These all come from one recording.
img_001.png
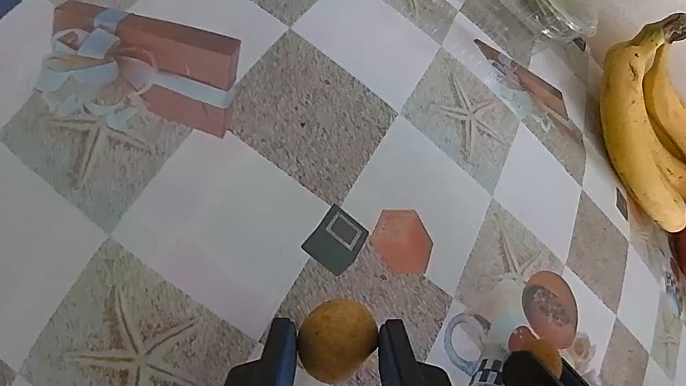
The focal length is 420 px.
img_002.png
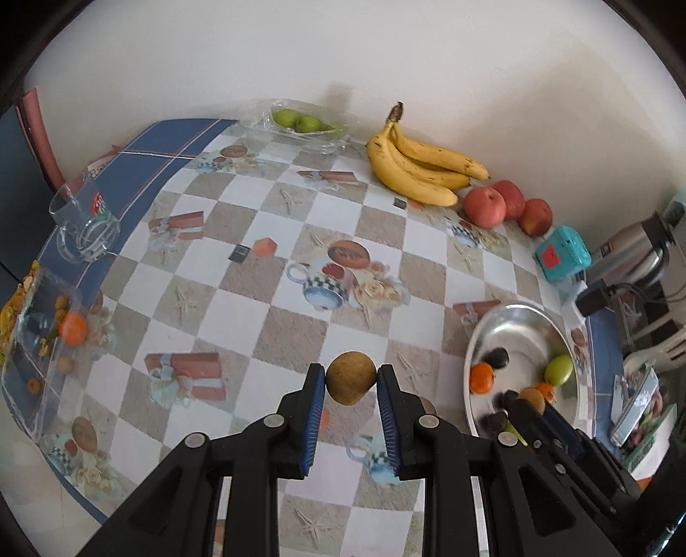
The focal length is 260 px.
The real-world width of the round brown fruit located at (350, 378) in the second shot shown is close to 2.6 centimetres.
